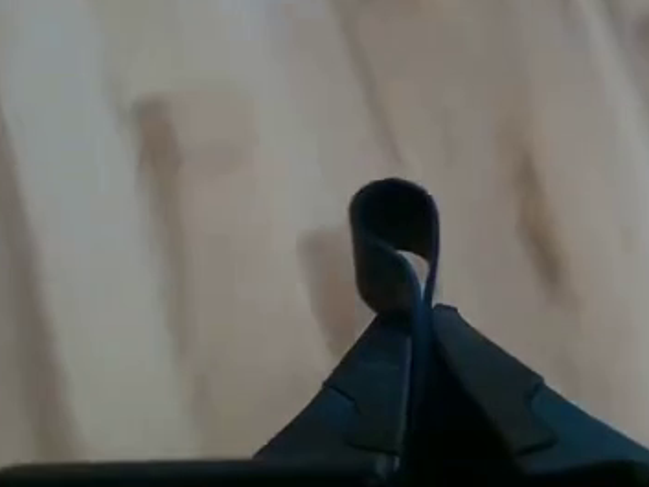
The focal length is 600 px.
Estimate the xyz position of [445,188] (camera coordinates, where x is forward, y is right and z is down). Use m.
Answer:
(0.207, 0.043, -0.019)

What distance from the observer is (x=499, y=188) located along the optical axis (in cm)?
20.6

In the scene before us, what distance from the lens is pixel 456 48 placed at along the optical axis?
0.213m

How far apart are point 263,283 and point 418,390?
0.422 feet

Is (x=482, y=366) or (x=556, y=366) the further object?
(x=556, y=366)

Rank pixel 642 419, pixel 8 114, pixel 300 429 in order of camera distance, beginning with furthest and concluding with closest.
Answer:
pixel 8 114 → pixel 642 419 → pixel 300 429

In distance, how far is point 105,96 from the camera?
217mm

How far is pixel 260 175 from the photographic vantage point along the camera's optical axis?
0.211 m

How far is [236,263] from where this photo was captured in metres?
0.207

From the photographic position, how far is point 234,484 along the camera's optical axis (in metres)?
0.034

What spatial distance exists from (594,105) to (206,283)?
0.152 metres

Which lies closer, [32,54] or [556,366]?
[556,366]

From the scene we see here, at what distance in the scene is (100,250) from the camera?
21.0cm

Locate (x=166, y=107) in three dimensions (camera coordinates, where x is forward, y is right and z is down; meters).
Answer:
(0.215, -0.056, -0.049)

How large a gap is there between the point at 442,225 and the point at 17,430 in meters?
0.158

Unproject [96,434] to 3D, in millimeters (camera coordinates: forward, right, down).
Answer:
(202, -75, 63)

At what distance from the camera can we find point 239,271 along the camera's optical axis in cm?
20.7

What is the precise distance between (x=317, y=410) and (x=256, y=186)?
151mm

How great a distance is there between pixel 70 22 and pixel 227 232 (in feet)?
0.319

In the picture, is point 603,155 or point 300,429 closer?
point 300,429

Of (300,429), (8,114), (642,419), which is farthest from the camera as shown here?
(8,114)

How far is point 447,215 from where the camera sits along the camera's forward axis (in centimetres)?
20.6
